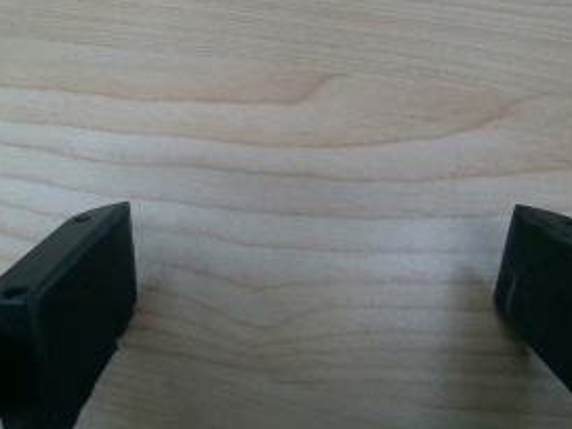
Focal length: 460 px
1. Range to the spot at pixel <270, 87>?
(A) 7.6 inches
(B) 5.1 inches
(B)
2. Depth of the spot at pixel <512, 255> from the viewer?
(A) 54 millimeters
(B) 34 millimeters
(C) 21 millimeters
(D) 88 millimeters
(D)
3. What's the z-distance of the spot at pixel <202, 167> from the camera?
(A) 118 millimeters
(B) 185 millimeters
(A)
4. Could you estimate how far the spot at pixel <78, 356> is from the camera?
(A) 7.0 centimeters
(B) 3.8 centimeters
(A)
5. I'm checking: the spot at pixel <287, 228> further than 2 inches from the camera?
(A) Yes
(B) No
(A)
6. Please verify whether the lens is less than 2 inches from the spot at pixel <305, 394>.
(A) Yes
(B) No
(B)
